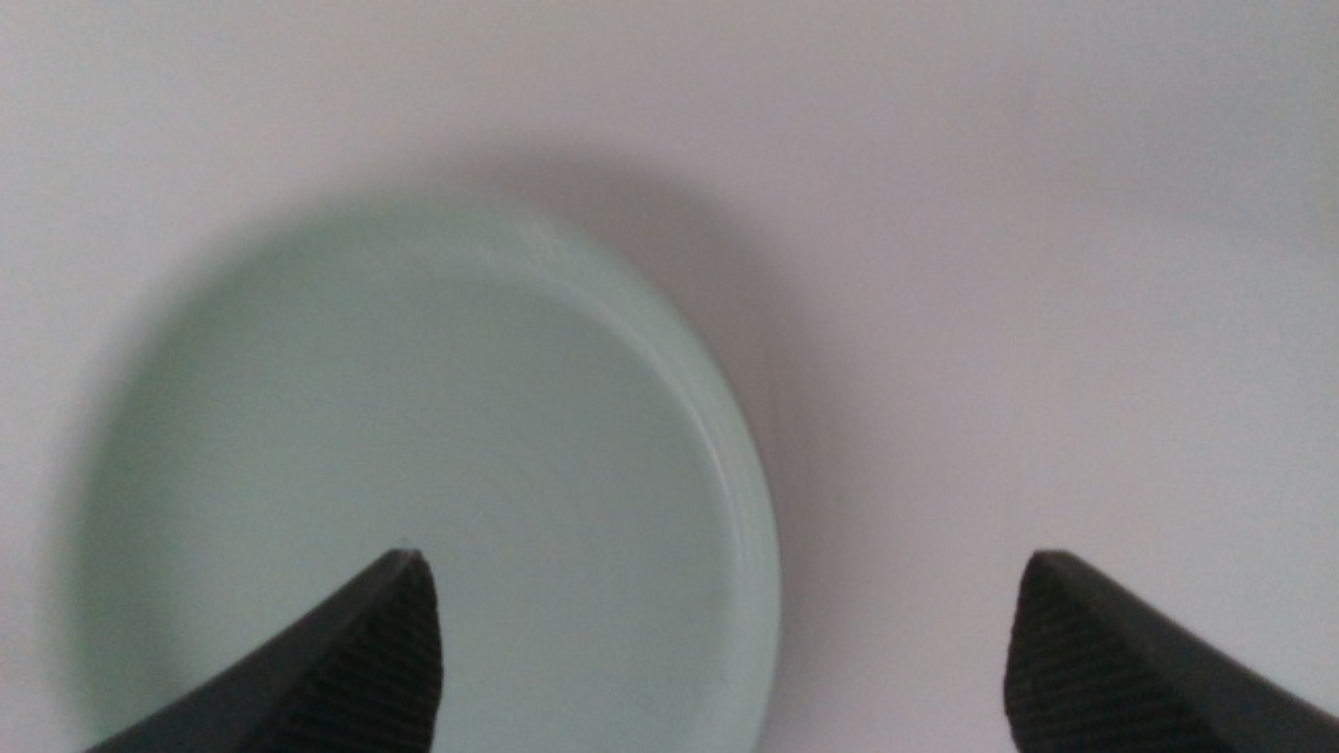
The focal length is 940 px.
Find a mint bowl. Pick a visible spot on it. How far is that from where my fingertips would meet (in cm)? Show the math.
Where the fingertips would meet: at (722, 626), depth ≈ 11.9 cm
Mint bowl: at (421, 482), depth ≈ 25.5 cm
Ahead = object depth − fingertip depth = 25.5 − 11.9 = 13.6 cm
Right of the fingertips ≈ -7.3 cm
Down from the fingertips ≈ -0.3 cm
Distance = √(ahead² + right² + down²) = √(13.6² + (-7.3)² + (-0.3)²) = 15.4 cm
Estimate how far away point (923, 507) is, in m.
0.24
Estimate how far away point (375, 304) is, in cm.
26.1
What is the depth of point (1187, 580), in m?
0.23
